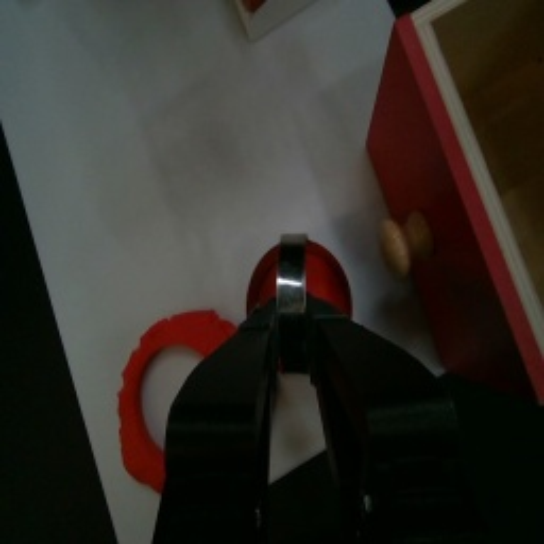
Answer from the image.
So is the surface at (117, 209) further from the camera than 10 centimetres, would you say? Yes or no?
yes
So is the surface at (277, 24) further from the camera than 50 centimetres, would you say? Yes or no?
no
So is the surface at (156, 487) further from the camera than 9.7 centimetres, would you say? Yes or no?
yes
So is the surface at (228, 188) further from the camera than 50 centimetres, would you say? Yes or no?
no
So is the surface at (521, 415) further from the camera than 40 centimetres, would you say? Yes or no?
no
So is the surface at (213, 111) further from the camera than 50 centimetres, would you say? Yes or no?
no
